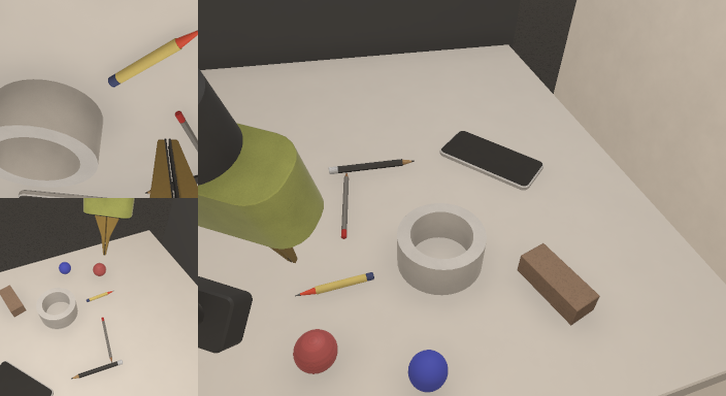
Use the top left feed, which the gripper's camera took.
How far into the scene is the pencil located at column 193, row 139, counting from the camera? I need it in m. 0.296
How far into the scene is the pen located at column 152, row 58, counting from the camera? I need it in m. 0.216
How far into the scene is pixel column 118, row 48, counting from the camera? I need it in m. 0.223
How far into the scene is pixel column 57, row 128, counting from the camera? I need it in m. 0.232
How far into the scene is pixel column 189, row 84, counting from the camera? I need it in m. 0.245
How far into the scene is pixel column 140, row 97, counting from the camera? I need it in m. 0.264
